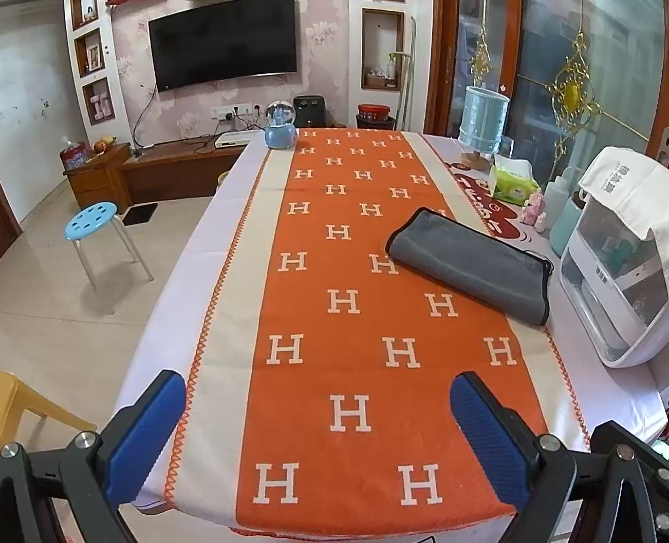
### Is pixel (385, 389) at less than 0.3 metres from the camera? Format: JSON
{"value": false}

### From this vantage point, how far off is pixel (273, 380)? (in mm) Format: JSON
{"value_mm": 360}

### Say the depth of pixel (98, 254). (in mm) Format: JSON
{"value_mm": 1712}

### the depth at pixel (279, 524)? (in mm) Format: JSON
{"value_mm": 235}

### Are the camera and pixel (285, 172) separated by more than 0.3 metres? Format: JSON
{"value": true}

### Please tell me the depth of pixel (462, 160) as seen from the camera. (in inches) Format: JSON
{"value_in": 35.7}

